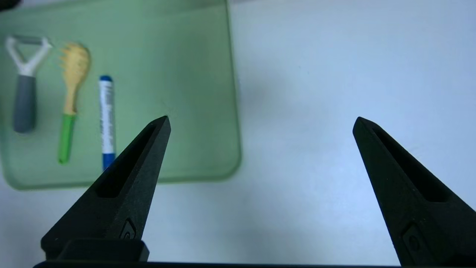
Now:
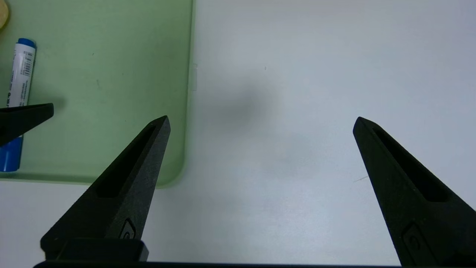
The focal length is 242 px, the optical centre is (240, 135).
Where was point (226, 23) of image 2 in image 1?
[259, 29]
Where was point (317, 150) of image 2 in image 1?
hidden
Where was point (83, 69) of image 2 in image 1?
[149, 91]
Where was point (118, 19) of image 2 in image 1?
[169, 45]
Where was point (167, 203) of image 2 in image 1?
[232, 190]
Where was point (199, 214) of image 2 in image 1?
[259, 197]
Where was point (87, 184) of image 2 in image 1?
[168, 182]
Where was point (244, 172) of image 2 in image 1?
[293, 157]
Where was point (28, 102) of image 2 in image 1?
[114, 125]
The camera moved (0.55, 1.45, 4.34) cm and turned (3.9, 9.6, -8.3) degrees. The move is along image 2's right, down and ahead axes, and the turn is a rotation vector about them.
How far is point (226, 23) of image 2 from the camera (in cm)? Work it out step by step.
Same point in image 1: (259, 29)
Lens distortion: small
Corrected for the turn = (259, 29) rotated by (-3.9, -9.6, 8.3) degrees = (232, 49)
Disparity in y = 49 - 23 = 26 px
Pixels from centre = 49 - 135 = -86 px
Depth = (focal length × move down - pixels from centre × move ahead) / disparity = (242 × 1.45 - (-86) × 4.34) / 26 = (350.9 - (-373.24)) / 26 = 724.14 / 26 = 27.9 cm
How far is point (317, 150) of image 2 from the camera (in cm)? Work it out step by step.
Same point in image 1: hidden, so can't triangulate
Estimated depth ≈ 27.1 cm
